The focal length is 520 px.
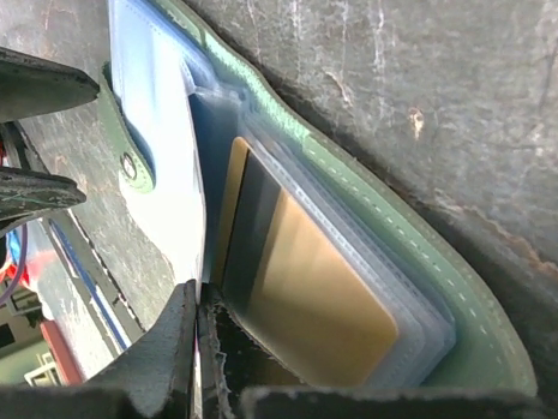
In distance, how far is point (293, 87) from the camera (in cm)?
11.1

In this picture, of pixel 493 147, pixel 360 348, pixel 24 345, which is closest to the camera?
pixel 493 147

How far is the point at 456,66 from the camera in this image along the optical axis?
80 mm

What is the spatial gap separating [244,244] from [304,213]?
3.2 cm

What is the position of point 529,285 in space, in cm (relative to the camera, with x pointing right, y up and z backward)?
(3.7, -1.1, -8.2)

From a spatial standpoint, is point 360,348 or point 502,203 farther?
point 360,348

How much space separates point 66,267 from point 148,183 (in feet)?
1.03

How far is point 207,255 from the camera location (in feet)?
0.51

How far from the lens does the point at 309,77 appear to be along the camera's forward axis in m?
0.11

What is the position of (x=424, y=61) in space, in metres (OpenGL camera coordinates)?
(0.022, 0.022, -0.084)

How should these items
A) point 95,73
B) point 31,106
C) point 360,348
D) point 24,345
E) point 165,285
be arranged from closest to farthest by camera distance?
point 360,348
point 31,106
point 95,73
point 165,285
point 24,345

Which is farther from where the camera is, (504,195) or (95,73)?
(95,73)

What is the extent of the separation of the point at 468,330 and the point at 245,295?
69 millimetres

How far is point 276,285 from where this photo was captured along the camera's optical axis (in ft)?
0.42

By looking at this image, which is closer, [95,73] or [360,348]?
[360,348]

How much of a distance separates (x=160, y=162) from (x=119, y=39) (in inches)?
1.61

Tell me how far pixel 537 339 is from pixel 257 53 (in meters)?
0.08

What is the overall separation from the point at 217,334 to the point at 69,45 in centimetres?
18.9

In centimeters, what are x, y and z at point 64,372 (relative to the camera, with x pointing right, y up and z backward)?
(-33.0, -25.2, -75.0)

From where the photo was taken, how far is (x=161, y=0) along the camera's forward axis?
138 mm

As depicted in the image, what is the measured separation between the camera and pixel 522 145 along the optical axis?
0.249 feet

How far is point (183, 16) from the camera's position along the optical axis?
13.1 centimetres

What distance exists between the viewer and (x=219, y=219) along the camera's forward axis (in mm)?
143
